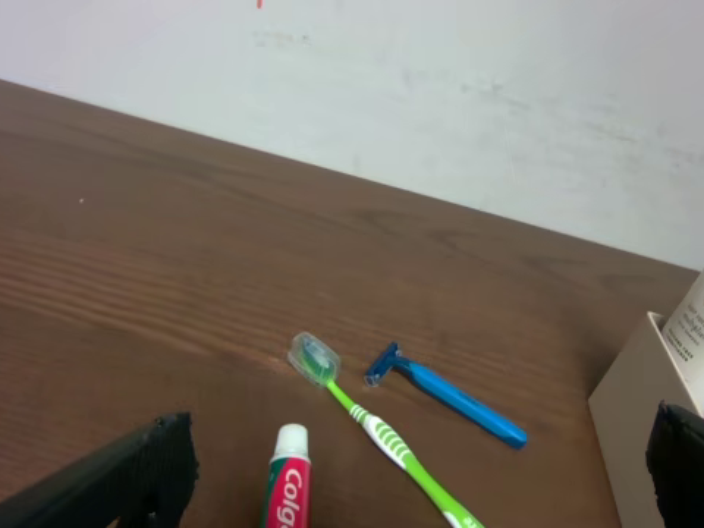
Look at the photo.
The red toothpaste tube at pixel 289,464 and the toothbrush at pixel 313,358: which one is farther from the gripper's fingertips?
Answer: toothbrush
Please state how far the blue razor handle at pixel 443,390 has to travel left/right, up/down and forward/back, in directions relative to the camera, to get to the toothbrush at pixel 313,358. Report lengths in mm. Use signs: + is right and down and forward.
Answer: [-87, -24, -9]
